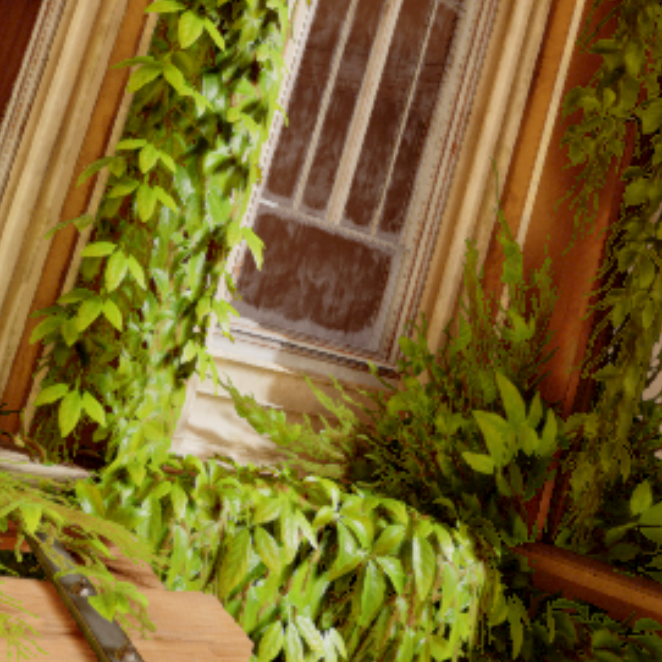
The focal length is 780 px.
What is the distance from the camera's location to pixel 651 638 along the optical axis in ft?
14.1

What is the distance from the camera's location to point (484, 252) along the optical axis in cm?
423

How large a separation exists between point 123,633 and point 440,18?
7181 mm

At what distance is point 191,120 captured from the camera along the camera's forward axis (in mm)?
2829

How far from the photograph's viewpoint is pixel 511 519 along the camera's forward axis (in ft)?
13.9

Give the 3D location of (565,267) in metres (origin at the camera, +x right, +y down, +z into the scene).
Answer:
(1.20, -0.39, 4.42)

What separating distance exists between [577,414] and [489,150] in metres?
1.37

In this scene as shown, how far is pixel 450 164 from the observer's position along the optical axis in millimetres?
4196

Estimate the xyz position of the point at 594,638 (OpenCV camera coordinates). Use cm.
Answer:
(115, 134, 430)

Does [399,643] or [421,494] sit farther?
[421,494]

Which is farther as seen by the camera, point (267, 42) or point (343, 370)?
point (343, 370)

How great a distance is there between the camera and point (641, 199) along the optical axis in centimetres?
424

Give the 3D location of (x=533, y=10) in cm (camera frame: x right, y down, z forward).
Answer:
(108, -173, 416)

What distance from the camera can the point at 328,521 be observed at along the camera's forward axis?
3.45 metres

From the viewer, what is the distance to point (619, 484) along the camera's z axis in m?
4.46

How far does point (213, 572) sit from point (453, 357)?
160 centimetres

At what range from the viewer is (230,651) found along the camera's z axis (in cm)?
243

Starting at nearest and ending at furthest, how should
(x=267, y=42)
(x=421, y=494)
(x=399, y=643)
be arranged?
(x=267, y=42), (x=399, y=643), (x=421, y=494)

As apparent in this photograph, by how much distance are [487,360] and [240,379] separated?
4.21ft

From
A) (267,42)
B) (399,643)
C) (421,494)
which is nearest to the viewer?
(267,42)

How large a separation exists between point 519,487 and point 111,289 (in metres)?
2.38

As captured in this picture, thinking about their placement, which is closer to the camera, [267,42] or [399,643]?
[267,42]

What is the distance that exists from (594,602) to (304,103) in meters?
7.33
